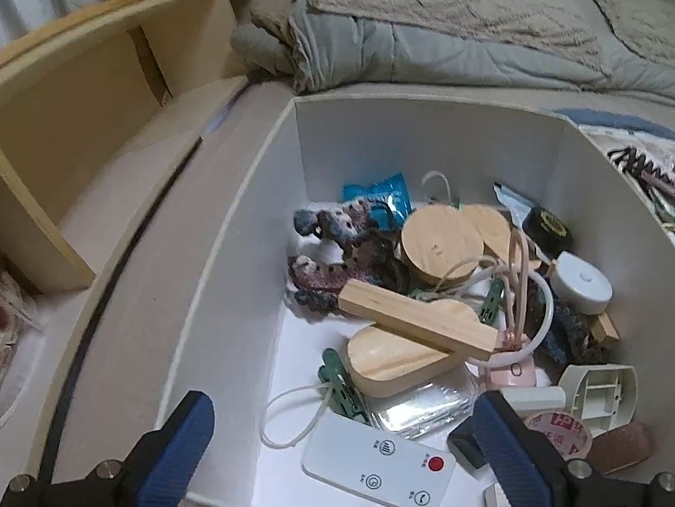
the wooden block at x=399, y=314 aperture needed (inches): 0.9
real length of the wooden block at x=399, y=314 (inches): 3.8
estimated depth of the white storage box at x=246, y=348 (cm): 18.8
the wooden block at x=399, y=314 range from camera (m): 0.201
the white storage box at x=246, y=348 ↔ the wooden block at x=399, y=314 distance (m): 0.089
